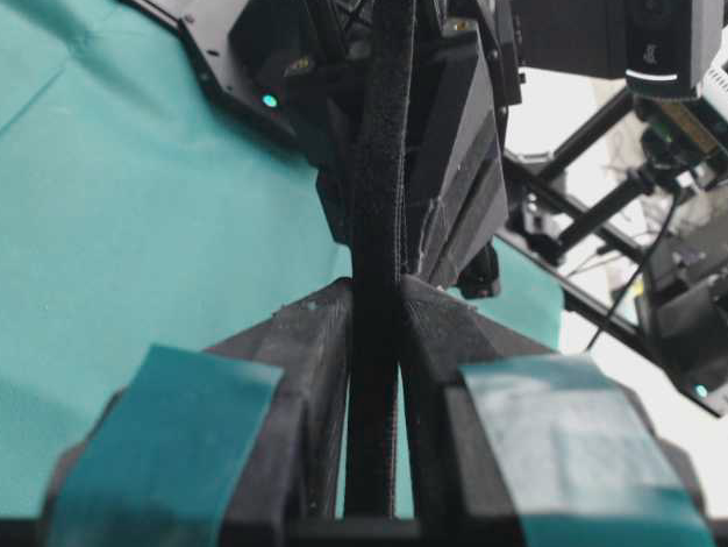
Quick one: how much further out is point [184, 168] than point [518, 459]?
0.449 m
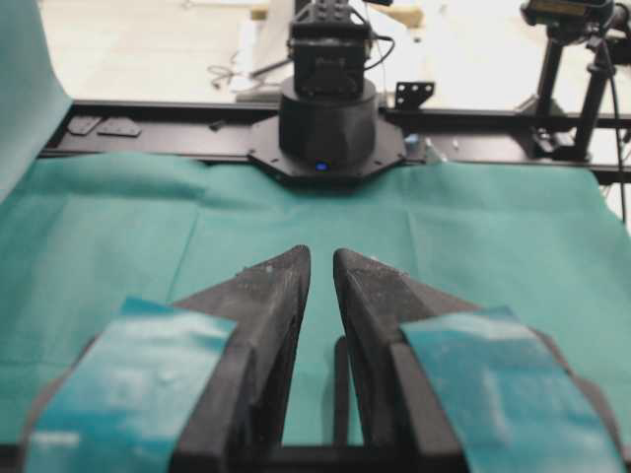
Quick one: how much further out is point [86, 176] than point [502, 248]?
0.099 m
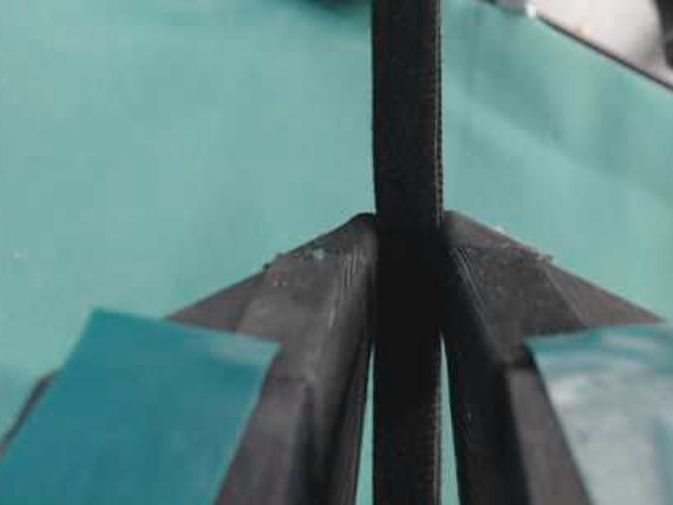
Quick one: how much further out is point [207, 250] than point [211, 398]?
0.372 m
